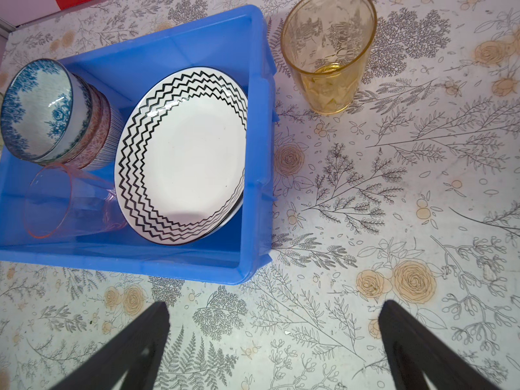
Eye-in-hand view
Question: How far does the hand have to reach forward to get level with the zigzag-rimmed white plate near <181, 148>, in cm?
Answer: ~23.5 centimetres

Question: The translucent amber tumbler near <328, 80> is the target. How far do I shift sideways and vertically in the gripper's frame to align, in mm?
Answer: 51 millimetres to the right, 81 millimetres up

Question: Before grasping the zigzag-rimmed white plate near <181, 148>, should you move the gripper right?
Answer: No

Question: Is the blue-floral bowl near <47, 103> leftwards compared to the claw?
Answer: Yes

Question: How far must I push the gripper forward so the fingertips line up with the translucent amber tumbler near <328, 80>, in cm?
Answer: ~15.2 centimetres

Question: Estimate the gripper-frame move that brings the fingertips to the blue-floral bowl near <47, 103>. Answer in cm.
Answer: 30.8 centimetres to the left, 5.2 centimetres up, 26.0 centimetres forward

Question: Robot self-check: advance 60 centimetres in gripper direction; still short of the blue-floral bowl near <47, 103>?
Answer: No

